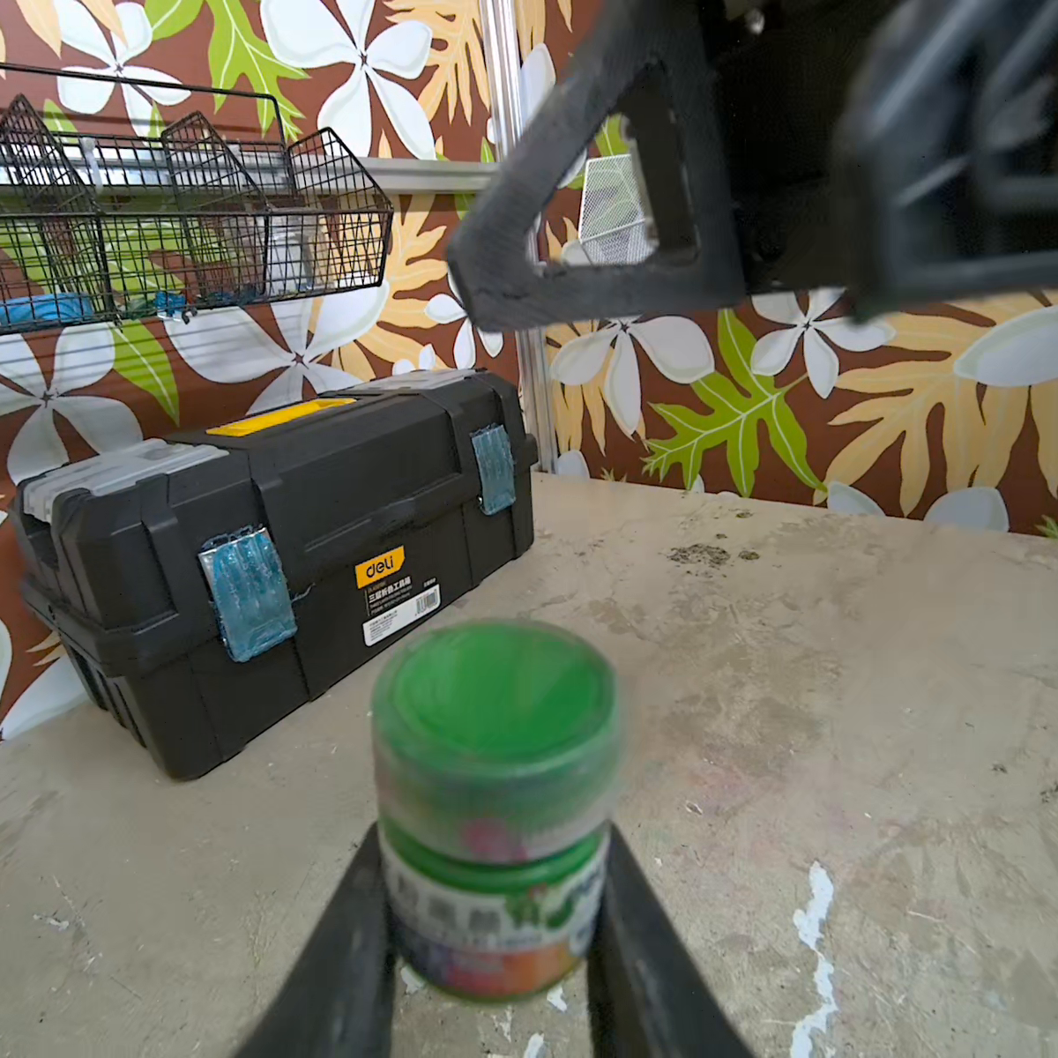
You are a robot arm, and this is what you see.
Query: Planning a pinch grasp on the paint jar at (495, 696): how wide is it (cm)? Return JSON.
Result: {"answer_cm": 2.7}
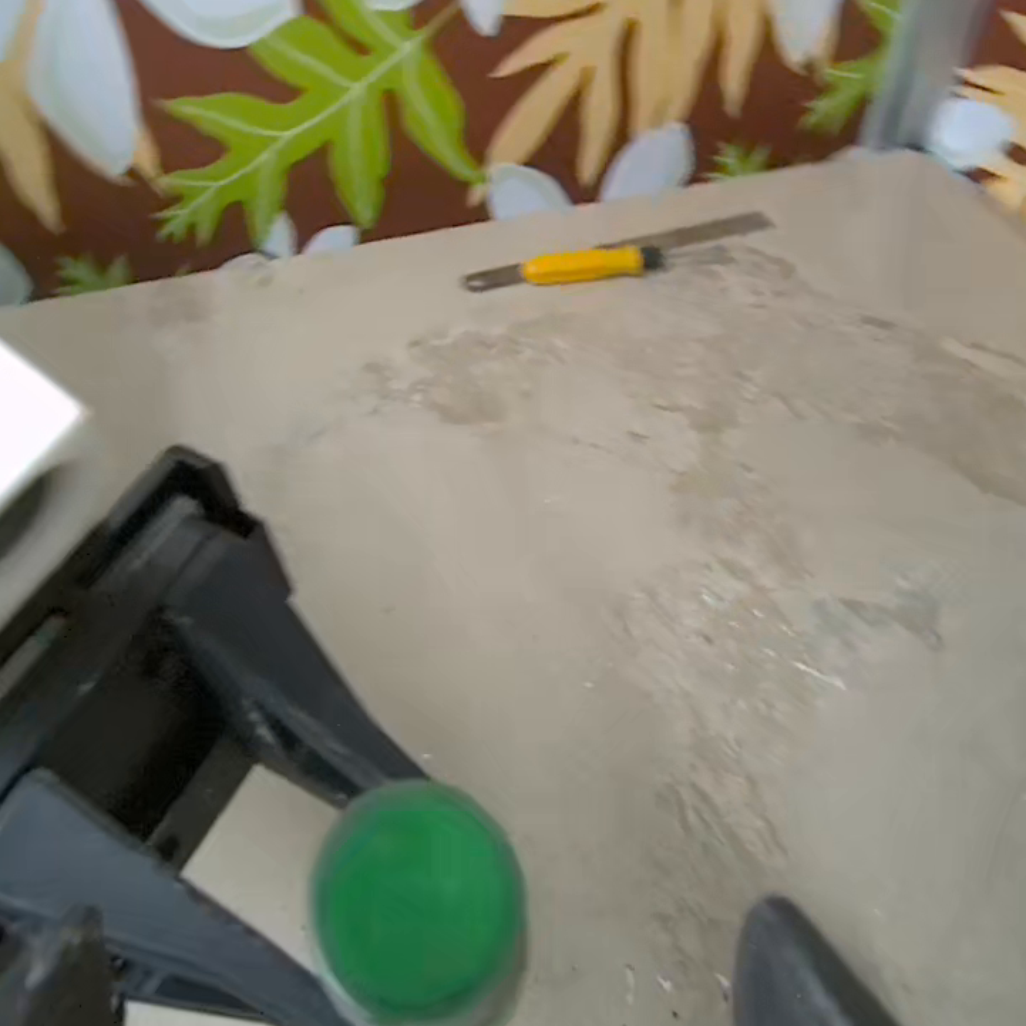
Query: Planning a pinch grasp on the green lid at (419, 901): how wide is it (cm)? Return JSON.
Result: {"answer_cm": 3.1}
